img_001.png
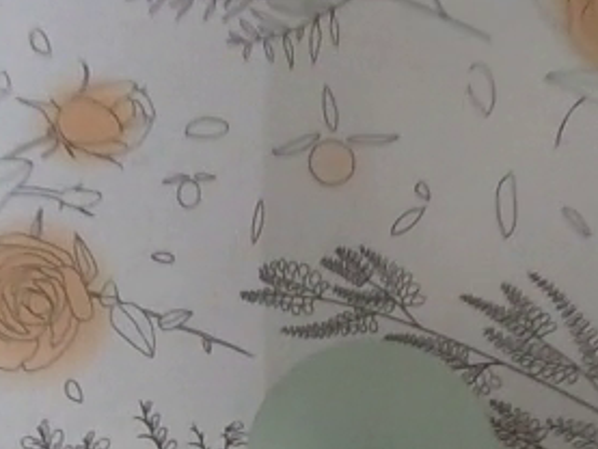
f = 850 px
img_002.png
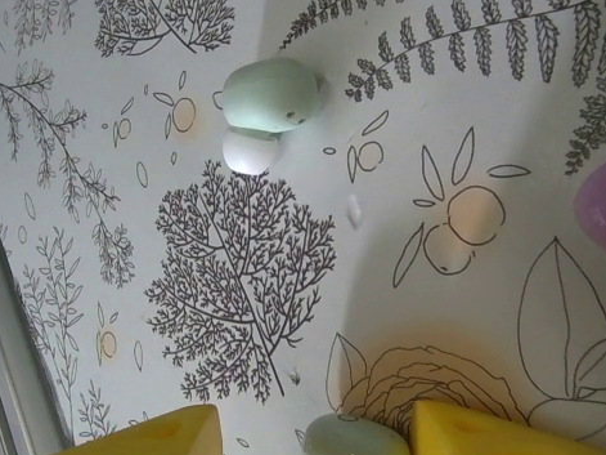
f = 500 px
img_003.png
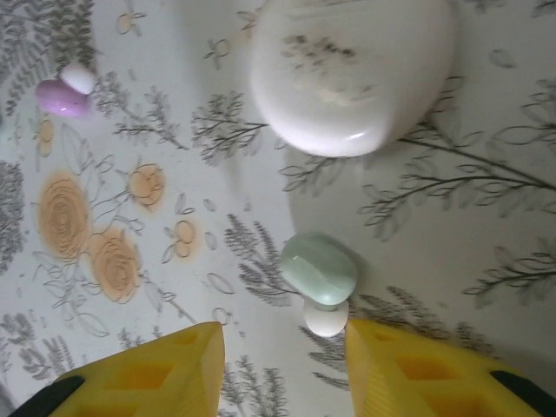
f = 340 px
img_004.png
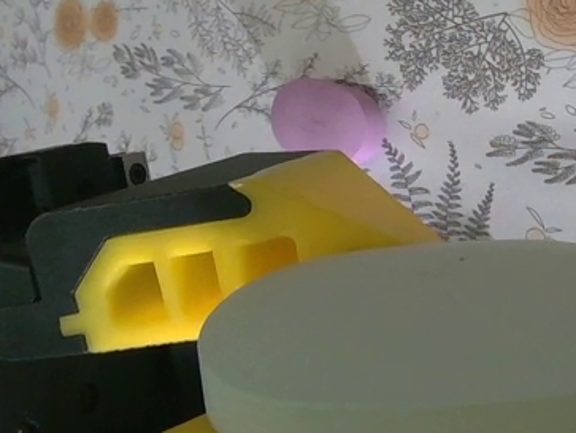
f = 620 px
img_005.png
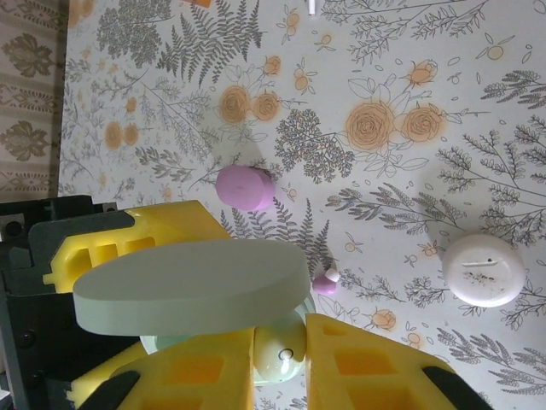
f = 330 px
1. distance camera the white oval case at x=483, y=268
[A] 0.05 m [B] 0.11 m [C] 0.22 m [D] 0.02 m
C
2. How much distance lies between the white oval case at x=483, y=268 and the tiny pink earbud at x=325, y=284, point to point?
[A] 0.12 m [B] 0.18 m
A
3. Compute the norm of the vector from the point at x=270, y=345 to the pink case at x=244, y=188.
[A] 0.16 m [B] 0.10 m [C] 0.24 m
C
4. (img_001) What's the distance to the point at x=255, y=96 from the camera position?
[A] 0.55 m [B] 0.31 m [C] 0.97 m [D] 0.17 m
D
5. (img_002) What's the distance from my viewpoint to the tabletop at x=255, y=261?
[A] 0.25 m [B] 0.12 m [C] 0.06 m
B
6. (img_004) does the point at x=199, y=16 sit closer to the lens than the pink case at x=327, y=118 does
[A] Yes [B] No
B
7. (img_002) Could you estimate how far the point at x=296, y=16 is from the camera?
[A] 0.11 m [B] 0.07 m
A
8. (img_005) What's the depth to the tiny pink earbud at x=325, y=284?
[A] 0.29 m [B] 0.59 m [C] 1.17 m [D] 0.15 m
A
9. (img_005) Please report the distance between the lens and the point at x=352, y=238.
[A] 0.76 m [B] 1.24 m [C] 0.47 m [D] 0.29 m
D
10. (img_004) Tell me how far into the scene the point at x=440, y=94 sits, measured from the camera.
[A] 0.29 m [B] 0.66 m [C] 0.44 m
A
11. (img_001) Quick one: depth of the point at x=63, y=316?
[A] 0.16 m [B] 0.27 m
A
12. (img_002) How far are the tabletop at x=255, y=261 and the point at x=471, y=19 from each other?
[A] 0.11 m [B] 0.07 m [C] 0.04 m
B
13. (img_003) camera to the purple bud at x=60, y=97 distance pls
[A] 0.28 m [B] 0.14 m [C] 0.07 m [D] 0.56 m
B
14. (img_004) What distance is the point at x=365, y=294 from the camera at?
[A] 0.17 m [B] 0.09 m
B
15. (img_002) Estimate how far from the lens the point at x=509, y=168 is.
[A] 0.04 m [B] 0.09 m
B
